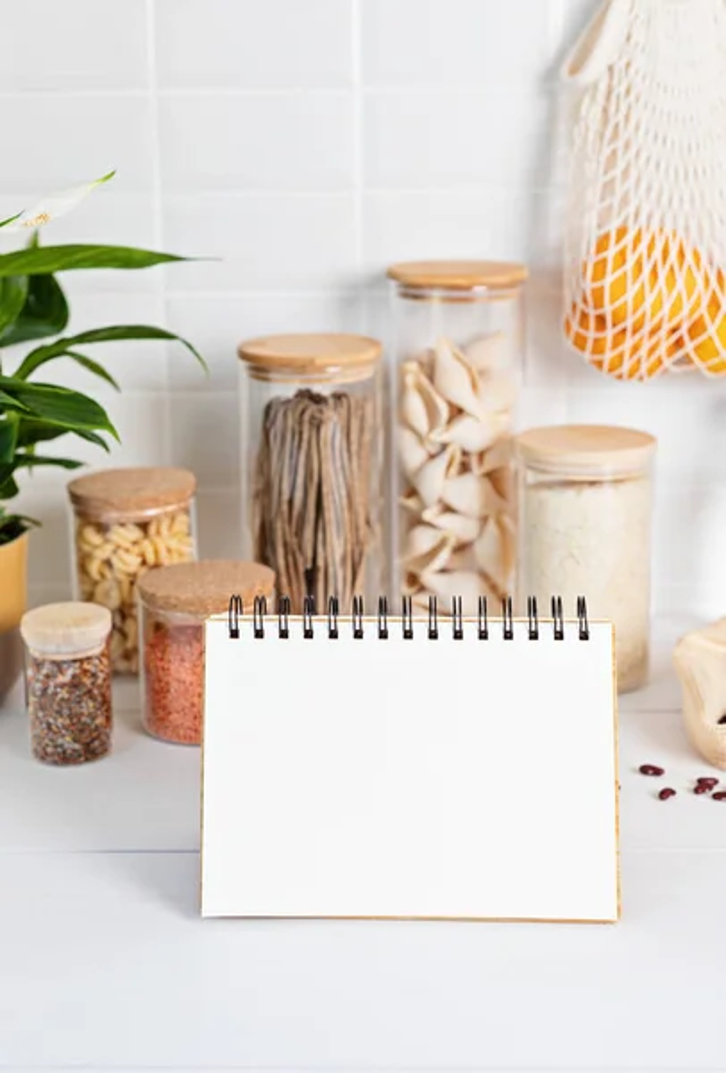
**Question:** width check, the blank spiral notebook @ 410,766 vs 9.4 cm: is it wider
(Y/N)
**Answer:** Y

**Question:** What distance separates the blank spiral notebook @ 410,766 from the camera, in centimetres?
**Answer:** 141.6

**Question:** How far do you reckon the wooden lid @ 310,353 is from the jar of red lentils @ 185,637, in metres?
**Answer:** 0.221

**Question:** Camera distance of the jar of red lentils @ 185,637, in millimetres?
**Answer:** 1600

